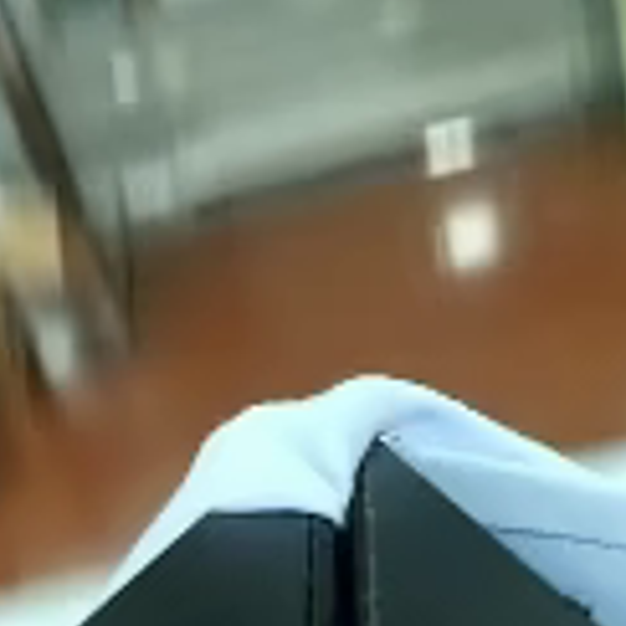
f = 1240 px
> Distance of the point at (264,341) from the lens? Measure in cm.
roughly 124.2 centimetres
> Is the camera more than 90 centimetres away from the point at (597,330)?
yes
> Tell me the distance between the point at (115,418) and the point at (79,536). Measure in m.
roughly 0.157 metres
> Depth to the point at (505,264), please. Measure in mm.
roughly 1262 millimetres
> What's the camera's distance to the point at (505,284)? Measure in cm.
roughly 122.7 centimetres
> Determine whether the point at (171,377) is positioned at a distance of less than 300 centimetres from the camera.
yes
